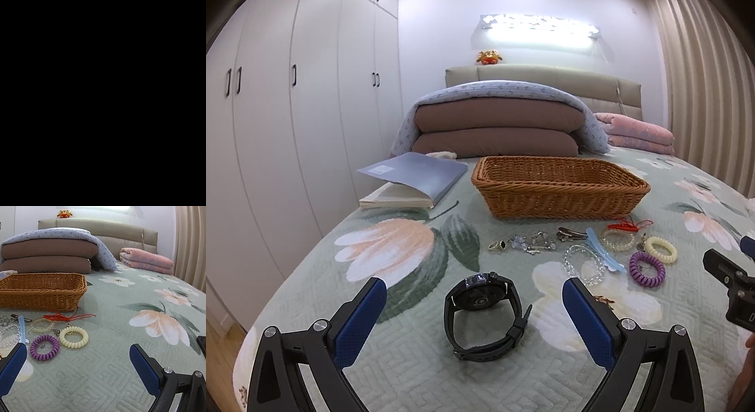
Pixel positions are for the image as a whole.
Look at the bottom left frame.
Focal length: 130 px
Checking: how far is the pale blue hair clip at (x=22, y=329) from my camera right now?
8.1 in
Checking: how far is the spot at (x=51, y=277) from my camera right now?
15.5 in
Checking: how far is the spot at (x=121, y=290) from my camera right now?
20.0 in
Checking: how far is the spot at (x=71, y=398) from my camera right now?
4.8 in
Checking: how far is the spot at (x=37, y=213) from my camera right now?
53.8 in
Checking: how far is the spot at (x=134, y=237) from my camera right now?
65.4 in
